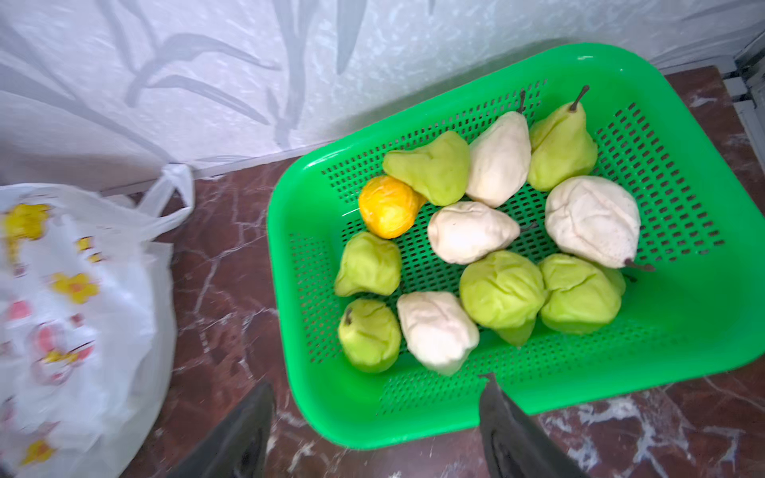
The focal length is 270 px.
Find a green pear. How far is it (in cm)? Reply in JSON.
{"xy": [564, 148], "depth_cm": 25.2}
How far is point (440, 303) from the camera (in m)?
0.263
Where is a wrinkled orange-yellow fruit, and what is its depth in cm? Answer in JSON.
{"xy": [391, 203], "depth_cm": 28.6}
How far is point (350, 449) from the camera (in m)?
0.310
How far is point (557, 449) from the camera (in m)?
0.065
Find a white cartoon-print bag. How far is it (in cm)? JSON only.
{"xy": [86, 283], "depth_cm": 29.9}
